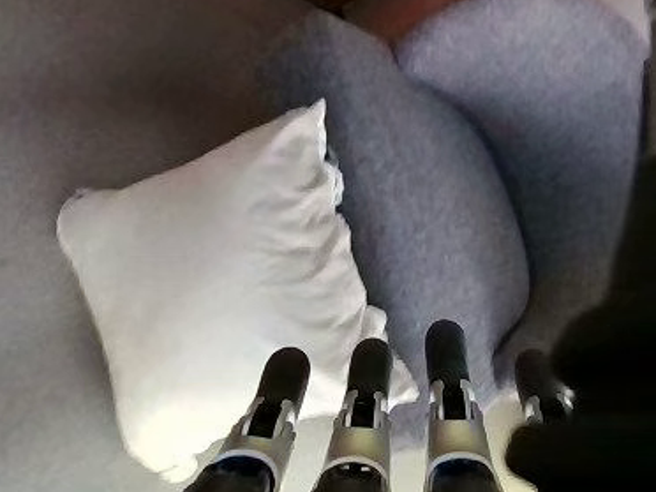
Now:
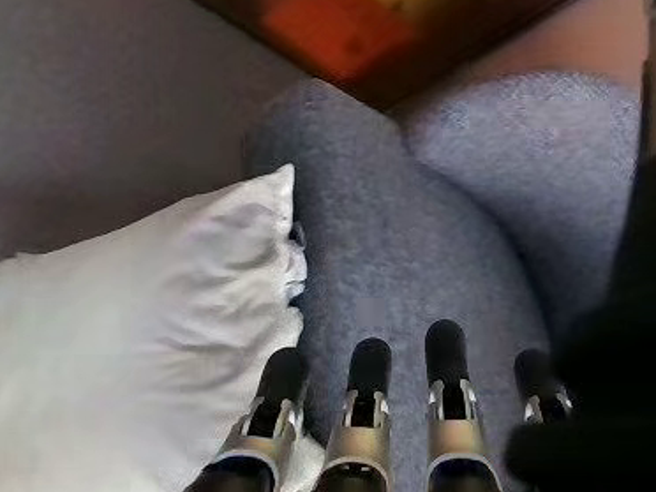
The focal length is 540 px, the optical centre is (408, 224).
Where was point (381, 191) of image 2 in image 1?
[388, 109]
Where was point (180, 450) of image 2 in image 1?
[293, 325]
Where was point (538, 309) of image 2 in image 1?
[505, 189]
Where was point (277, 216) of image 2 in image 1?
[318, 143]
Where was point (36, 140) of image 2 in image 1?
[57, 83]
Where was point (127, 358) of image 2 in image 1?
[236, 267]
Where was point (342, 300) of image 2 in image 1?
[376, 206]
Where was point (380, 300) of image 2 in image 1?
[403, 202]
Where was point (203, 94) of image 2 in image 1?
[179, 14]
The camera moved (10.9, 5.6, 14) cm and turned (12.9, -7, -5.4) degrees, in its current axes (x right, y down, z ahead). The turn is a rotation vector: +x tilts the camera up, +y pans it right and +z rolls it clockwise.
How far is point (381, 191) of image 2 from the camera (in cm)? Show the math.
Match in image 1: (388, 109)
Lens distortion: small
Without the rotation = (388, 109) rotated by (-12.9, 7, 5.4) degrees = (459, 234)
Parallax in x = 459 - 381 = 78 px
Pixels from centre = 459 - 408 = 51 px
Depth = (focal length * move right - pixels from centre * move ahead) / parallax = (540 * 10.9 - 51 * 14) / 78 = (5886 - 714) / 78 = 5172 / 78 = 66.3 cm
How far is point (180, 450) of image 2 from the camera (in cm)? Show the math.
Match in image 1: (293, 325)
Lens distortion: small
Without the rotation = (293, 325) rotated by (-12.9, 7, 5.4) degrees = (340, 446)
Parallax in x = 340 - 180 = 160 px
Pixels from centre = 340 - 408 = -68 px
Depth = (focal length * move right - pixels from centre * move ahead) / parallax = (540 * 10.9 - (-68) * 14) / 160 = (5886 - (-952)) / 160 = 6838 / 160 = 42.7 cm
